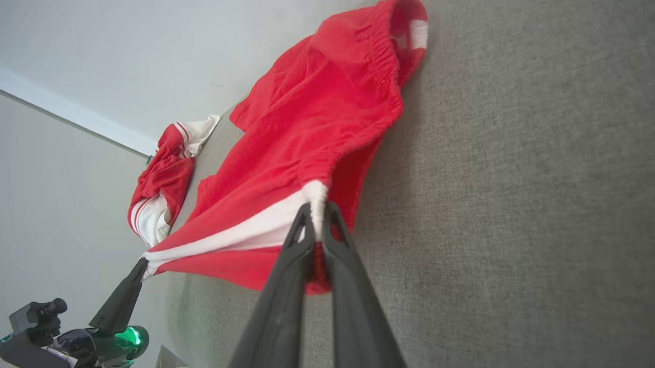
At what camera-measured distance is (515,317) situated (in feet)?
0.291

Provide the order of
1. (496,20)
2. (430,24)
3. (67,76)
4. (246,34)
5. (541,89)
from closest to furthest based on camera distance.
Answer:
(541,89)
(496,20)
(430,24)
(246,34)
(67,76)

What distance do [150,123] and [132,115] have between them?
0.201 feet

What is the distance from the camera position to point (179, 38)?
0.585m

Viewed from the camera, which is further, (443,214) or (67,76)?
(67,76)

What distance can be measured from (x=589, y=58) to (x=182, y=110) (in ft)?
3.192

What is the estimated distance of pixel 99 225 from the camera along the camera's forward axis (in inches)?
34.46

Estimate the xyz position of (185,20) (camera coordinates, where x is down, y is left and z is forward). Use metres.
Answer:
(-0.407, 0.314, 0.541)

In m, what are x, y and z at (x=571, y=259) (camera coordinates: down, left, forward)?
(0.019, -0.081, 0.081)

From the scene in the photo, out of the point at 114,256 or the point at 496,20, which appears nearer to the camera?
the point at 496,20

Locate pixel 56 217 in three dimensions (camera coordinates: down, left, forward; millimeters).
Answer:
(47, 907, 804)

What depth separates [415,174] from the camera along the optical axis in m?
0.130

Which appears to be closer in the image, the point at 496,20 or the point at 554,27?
the point at 554,27

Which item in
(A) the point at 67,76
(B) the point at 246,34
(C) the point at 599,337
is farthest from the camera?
(A) the point at 67,76

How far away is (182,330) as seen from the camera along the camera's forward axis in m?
0.314

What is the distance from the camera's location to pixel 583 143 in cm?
8.5

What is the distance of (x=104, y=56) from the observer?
0.672 meters

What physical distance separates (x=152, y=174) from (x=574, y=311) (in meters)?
0.534

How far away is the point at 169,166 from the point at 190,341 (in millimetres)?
314

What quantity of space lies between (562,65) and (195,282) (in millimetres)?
379

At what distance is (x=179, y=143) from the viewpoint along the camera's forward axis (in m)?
0.511

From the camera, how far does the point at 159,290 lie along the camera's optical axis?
1.426ft

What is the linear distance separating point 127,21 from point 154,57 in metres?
0.095
